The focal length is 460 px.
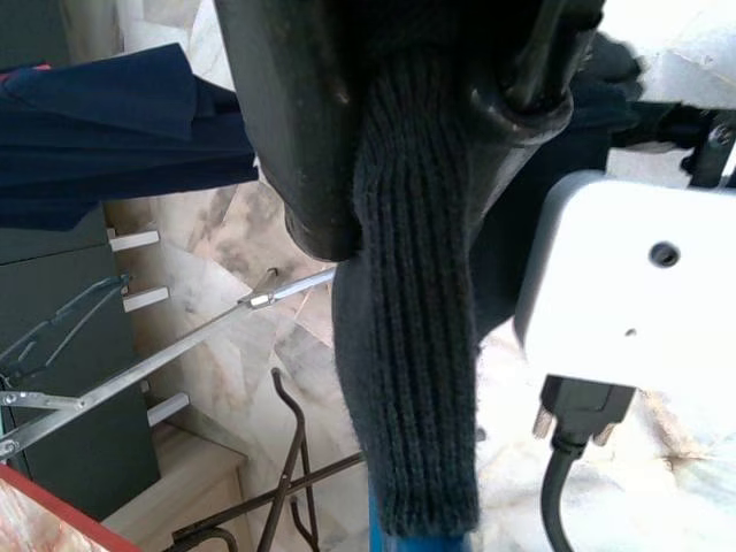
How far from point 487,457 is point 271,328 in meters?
0.638

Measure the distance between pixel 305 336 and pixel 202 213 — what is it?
464 mm

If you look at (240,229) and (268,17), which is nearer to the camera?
(268,17)

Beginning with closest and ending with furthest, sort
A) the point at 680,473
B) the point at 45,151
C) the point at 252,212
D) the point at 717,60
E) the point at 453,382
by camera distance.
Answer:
the point at 453,382
the point at 45,151
the point at 717,60
the point at 680,473
the point at 252,212

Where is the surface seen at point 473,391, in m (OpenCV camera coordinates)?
(0.014, 0.014, 0.060)

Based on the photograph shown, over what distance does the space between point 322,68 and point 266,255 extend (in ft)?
3.872

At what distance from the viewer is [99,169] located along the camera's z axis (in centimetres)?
61.2

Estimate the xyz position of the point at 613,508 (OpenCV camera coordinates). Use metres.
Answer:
(0.510, 0.469, 0.948)

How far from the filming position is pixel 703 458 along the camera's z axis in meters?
0.838

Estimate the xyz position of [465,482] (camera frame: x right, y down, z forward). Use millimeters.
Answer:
(13, 26, 60)

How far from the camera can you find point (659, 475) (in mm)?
886

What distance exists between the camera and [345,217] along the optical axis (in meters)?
0.068

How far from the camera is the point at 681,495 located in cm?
87.5

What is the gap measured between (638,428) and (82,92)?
1.046m

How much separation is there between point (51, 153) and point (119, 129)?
0.082m

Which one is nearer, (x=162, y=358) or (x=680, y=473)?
(x=162, y=358)

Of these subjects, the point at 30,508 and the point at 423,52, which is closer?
the point at 423,52

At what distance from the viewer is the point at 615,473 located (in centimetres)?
92.6

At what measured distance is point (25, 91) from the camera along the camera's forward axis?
1.537 ft

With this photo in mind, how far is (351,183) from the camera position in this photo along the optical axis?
0.210 feet

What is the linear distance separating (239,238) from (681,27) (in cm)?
103.0

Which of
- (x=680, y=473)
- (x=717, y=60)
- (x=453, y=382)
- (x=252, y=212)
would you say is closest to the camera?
(x=453, y=382)

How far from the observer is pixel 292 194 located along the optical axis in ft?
0.220
